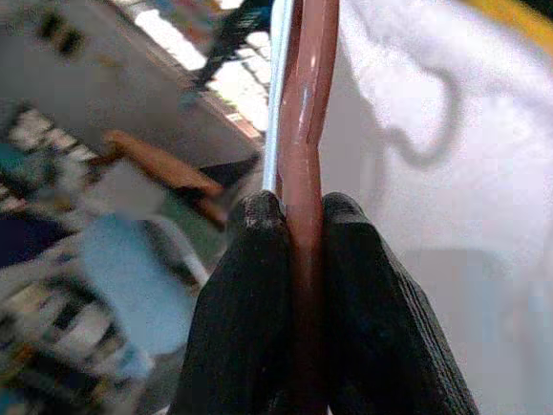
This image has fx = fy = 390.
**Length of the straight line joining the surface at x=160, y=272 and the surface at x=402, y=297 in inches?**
I'd say 36.5 in.

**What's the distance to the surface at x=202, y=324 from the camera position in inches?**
The depth is 2.4 in.

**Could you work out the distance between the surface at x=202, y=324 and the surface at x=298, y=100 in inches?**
The distance is about 1.9 in.

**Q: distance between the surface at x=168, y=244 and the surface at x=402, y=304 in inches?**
Around 36.5 in.

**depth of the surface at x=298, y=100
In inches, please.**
Roughly 3.3 in.

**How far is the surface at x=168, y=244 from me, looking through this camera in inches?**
Maybe 37.0 in.

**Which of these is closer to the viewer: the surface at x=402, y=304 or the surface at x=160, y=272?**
The surface at x=402, y=304 is closer to the camera.

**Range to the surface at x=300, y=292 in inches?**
I'd estimate 2.7 in.

